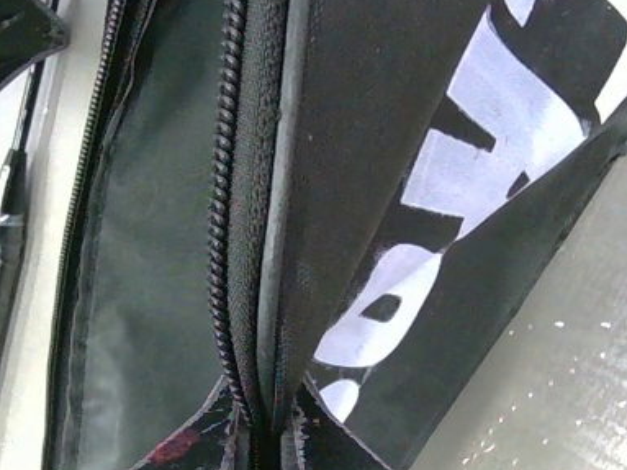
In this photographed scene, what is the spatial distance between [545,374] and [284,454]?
0.615 ft

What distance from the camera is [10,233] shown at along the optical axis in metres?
0.347

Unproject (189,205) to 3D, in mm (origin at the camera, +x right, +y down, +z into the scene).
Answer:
(-59, -14, 305)

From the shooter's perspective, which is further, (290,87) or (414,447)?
(414,447)

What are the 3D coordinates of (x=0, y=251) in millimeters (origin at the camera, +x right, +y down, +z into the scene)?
(-172, 9, 344)

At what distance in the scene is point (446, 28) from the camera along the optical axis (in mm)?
106

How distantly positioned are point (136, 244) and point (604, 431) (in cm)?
22.4

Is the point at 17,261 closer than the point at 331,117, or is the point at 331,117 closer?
the point at 331,117

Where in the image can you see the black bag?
[418,133]

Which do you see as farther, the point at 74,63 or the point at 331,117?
the point at 74,63

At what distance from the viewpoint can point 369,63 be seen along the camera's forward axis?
0.099 metres

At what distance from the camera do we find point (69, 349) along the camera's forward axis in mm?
340

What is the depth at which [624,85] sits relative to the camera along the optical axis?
22.1 centimetres

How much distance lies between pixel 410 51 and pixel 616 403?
0.193 meters

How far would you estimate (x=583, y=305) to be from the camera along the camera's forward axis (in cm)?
24.5

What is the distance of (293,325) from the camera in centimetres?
10.2

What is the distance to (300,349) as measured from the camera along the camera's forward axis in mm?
105
